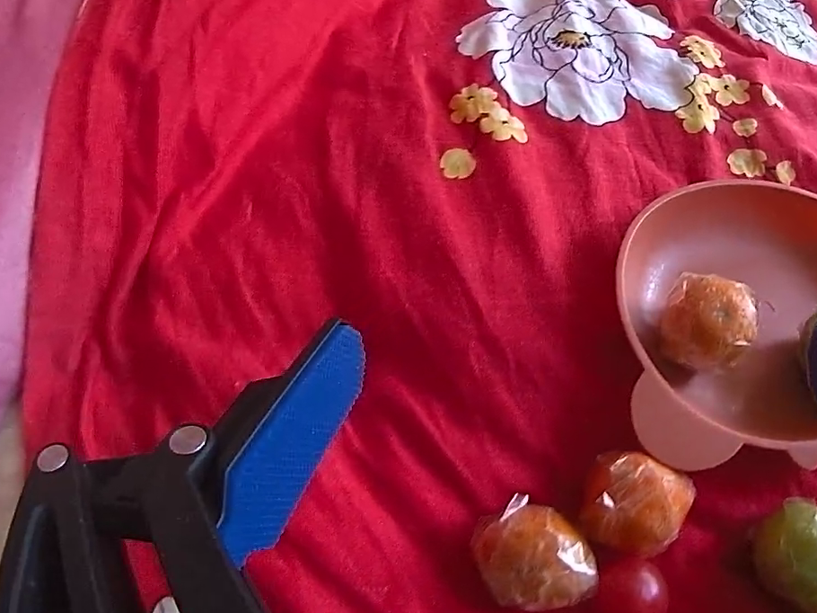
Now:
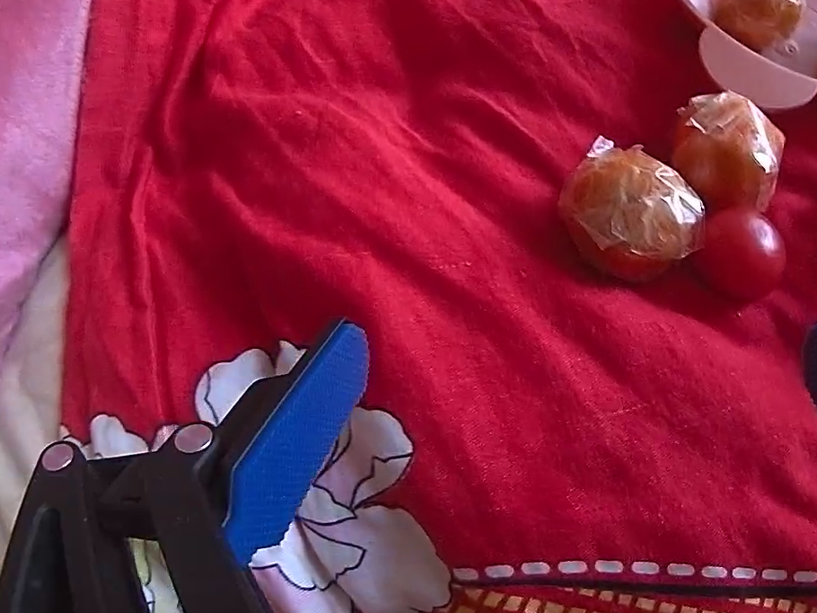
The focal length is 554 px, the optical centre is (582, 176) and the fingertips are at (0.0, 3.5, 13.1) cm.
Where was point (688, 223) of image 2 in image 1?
[580, 590]
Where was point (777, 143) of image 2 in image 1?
[684, 507]
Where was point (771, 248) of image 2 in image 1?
[656, 596]
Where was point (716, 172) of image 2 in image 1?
[618, 537]
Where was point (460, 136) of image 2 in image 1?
[387, 443]
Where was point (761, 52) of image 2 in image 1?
[698, 391]
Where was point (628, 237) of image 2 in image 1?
[526, 599]
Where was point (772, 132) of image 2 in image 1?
[682, 498]
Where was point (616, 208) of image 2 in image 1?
[518, 576]
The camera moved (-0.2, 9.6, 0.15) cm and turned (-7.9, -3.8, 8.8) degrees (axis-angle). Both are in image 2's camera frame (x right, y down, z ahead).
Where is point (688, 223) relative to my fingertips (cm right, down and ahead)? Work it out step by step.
In image 1: (580, 590)
Lens distortion: too large to triangulate
Depth by eye ≈ 15.6 cm
Right of the camera = (x - centre x) * depth / focal length = (688 - 582) * 15.6 / 554 = 3.0 cm
Down from the camera = (y - centre y) * depth / focal length = (223 - 176) * 15.6 / 554 = 1.3 cm
From the fingertips = (right, down, depth) - fingertips = (3.0, 1.3, 15.6) - (0.0, 3.5, 13.1) = (3.0, -2.2, 2.5) cm
Would the fingertips close on that exact spot? no
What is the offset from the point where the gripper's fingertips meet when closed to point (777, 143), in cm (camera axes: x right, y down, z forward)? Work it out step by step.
In image 1: (684, 507)
Lens distortion: too large to triangulate
Depth by eye ≈ 17.5 cm
Right of the camera ≈ 6.4 cm
Down from the camera ≈ -1.1 cm
From the fingertips = (right, down, depth) - fingertips = (6.4, -1.1, 17.5) - (0.0, 3.5, 13.1) = (6.4, -4.6, 4.4) cm
Would the fingertips close on that exact spot? no
